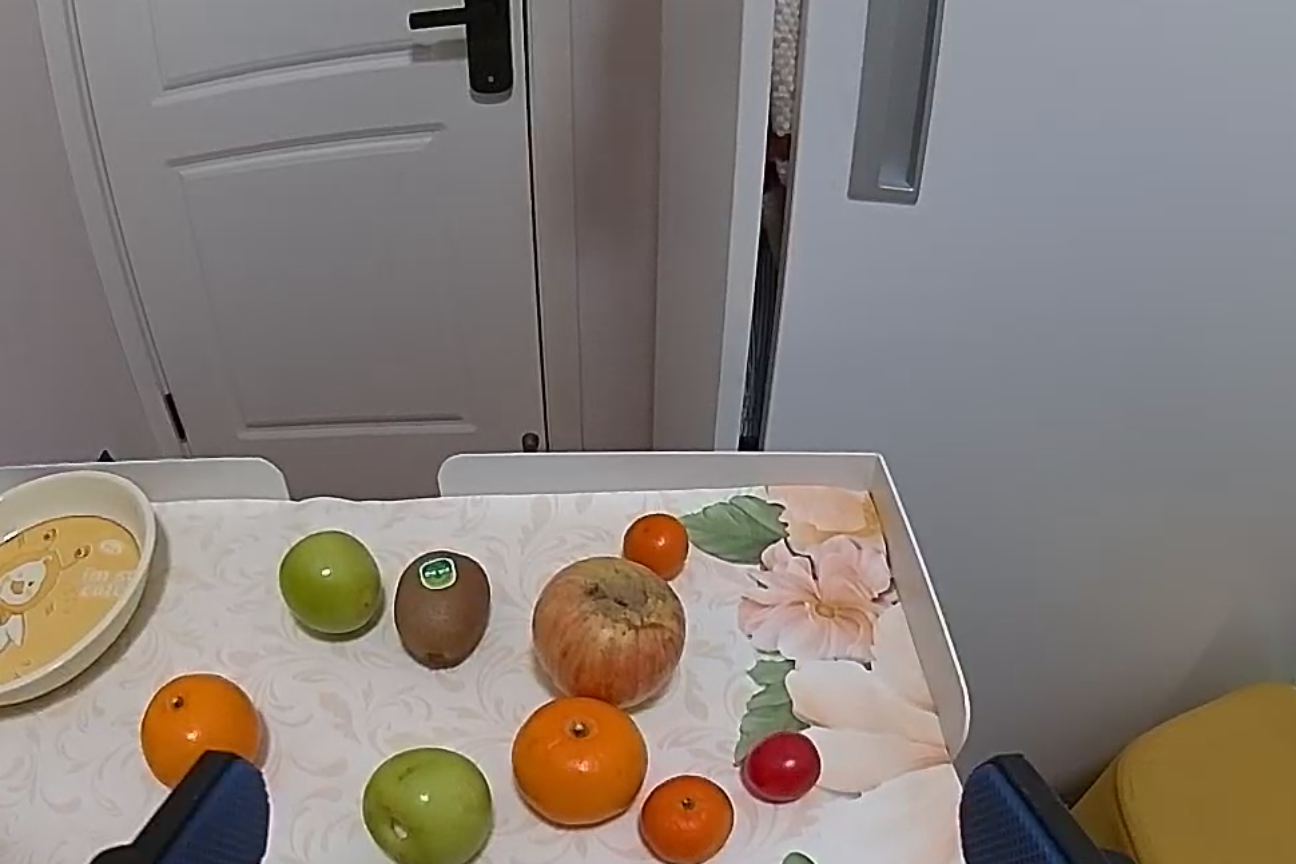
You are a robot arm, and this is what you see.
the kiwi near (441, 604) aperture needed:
1.9 inches
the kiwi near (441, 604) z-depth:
15.7 inches
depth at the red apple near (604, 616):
14.0 inches
